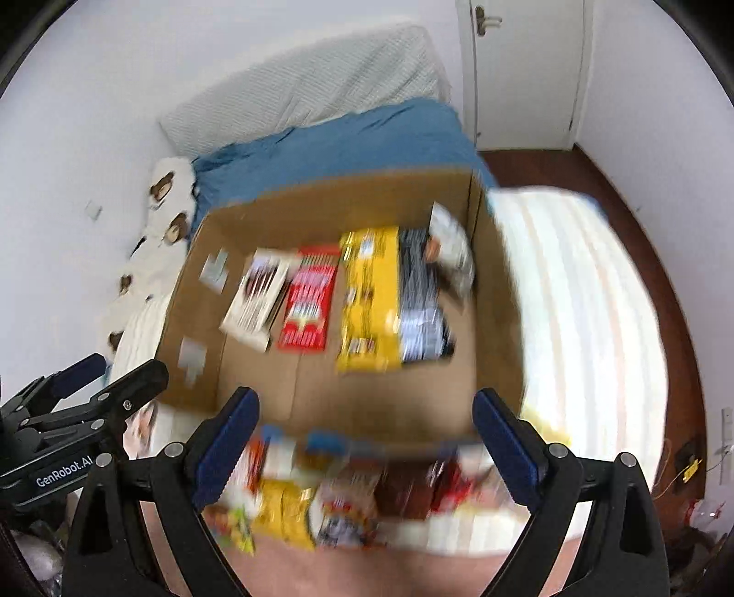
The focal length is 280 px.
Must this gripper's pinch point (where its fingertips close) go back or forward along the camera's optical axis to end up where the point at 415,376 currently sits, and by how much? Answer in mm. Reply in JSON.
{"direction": "forward", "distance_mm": 140}

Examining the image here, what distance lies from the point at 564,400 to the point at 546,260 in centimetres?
15.5

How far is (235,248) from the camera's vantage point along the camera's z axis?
36.9cm

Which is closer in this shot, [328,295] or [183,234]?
[328,295]

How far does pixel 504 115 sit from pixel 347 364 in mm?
1813

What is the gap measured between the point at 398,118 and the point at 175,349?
122.6 cm

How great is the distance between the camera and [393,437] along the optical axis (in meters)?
0.25

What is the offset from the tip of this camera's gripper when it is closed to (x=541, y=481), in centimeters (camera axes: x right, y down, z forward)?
(4.9, 1.1, -7.2)

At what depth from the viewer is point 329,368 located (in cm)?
29.7

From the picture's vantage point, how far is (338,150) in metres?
1.03

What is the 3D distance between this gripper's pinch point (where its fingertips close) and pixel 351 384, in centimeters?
15.9

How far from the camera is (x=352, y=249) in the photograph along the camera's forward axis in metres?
0.31

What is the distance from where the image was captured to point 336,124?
3.732 feet

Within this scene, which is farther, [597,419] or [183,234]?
[183,234]

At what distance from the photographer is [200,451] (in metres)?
0.07

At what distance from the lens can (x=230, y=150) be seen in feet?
3.97

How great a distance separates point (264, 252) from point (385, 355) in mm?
223

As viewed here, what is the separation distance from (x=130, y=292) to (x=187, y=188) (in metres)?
0.55

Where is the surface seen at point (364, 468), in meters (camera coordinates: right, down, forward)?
(0.000, 0.153, 0.246)

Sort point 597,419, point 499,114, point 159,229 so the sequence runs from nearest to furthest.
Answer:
1. point 597,419
2. point 159,229
3. point 499,114

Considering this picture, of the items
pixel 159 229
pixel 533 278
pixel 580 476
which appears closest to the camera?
pixel 580 476

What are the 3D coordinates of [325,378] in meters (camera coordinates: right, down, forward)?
(-0.042, 0.072, 0.294)

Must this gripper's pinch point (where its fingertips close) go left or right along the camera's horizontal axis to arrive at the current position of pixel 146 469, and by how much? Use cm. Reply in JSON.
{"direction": "left", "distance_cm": 6.4}

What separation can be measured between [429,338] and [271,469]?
222mm

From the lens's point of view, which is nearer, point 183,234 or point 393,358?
point 393,358

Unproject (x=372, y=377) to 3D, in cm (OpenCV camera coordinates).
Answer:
(0.8, 6.7, 27.9)

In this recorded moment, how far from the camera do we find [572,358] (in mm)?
222
